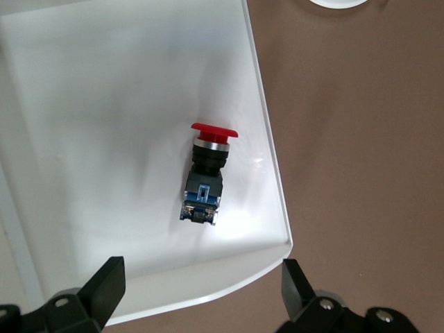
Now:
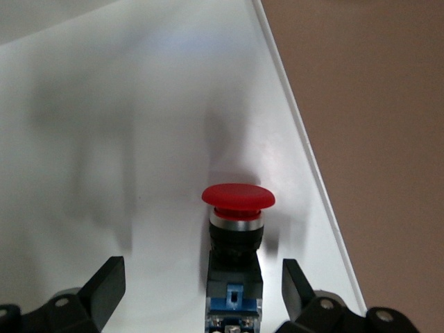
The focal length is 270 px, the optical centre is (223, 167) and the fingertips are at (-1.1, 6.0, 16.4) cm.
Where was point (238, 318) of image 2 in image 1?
[203, 208]
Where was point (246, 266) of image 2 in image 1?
[214, 175]
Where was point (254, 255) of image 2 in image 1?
[219, 172]
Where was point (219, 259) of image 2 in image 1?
[196, 169]
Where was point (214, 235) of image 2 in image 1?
[195, 152]
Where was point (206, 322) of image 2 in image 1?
[182, 209]
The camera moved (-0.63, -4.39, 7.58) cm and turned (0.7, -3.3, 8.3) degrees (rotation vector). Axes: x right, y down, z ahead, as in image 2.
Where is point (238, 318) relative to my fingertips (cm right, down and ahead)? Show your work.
In image 1: (203, 208)
Lens distortion: small
With the camera's turn undone = (203, 208) rotated by (-0.7, 3.3, -8.3) degrees = (225, 213)
Shift in y = 213 - 318 = -105 px
Pixels from centre = 213 - 167 = 46 px
Depth = (focal length * move down - pixels from centre * move ahead) / shift = (270 * (-4.39) - 46 * 7.58) / (-105) = (-1185.3 - 348.68) / (-105) = -1533.98 / (-105) = 14.6 cm
Right of the camera = (x - centre x) * depth / focal length = (238 - 223) * 14.6 / 270 = 0.8 cm
Down from the camera = (y - centre y) * depth / focal length = (318 - 167) * 14.6 / 270 = 8.2 cm
Offset = (right, down, depth) - fingertips = (0.8, 8.2, 14.6) - (-1.1, 6.0, 16.4) = (1.9, 2.2, -1.8) cm
Would the fingertips close on that exact spot? no
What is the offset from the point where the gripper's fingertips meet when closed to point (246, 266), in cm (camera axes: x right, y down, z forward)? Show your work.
In image 1: (214, 175)
Lens distortion: small
With the camera's turn undone = (214, 175) rotated by (-0.7, 3.3, -8.3) degrees = (231, 178)
Shift in y = 178 - 266 = -88 px
Pixels from centre = 178 - 167 = 11 px
Depth = (focal length * move down - pixels from centre * move ahead) / shift = (270 * (-4.39) - 11 * 7.58) / (-88) = (-1185.3 - 83.38) / (-88) = -1268.68 / (-88) = 14.4 cm
Right of the camera = (x - centre x) * depth / focal length = (246 - 223) * 14.4 / 270 = 1.2 cm
Down from the camera = (y - centre y) * depth / focal length = (266 - 167) * 14.4 / 270 = 5.3 cm
Offset = (right, down, depth) - fingertips = (1.2, 5.3, 14.4) - (-1.1, 6.0, 16.4) = (2.3, -0.7, -2.0) cm
Would the fingertips close on that exact spot? maybe
